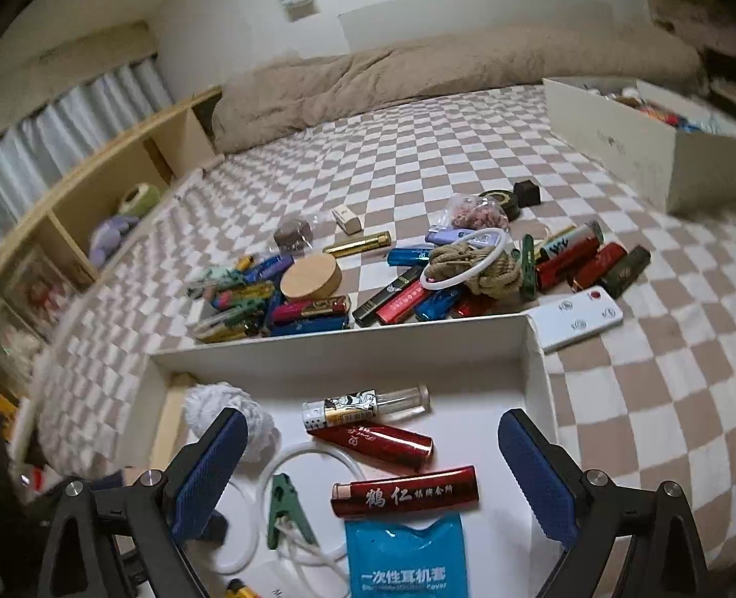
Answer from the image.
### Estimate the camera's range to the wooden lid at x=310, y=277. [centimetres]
32.7 cm

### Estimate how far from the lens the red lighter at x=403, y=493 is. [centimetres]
14.1 cm

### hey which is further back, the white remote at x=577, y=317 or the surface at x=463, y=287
The surface at x=463, y=287

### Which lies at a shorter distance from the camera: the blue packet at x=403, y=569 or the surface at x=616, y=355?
The blue packet at x=403, y=569

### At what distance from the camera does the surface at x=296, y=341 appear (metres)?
0.194 m

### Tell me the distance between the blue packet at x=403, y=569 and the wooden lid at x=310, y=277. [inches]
10.9 in

